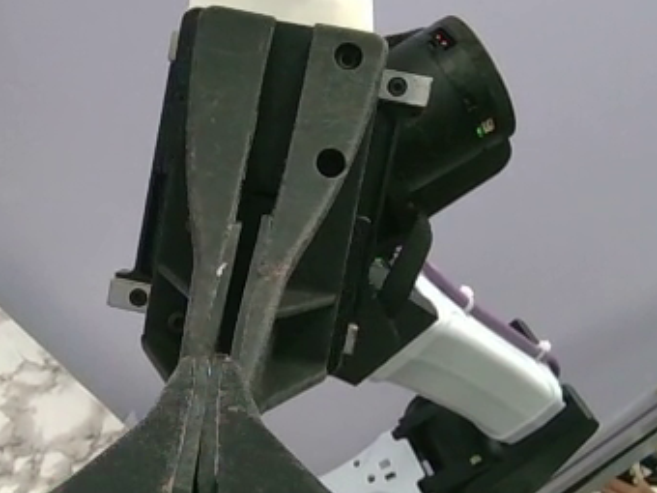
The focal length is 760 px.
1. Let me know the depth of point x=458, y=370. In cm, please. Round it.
45 cm.
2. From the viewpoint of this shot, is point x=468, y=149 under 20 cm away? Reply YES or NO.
NO.
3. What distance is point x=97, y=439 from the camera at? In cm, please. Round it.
The depth is 81 cm.
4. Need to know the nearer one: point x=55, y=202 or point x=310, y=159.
Point x=310, y=159, it seems.
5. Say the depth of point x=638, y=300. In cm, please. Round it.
The depth is 75 cm.
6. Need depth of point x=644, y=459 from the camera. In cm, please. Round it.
It's roughly 80 cm from the lens.
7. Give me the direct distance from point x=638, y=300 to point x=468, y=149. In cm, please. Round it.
About 51 cm apart.
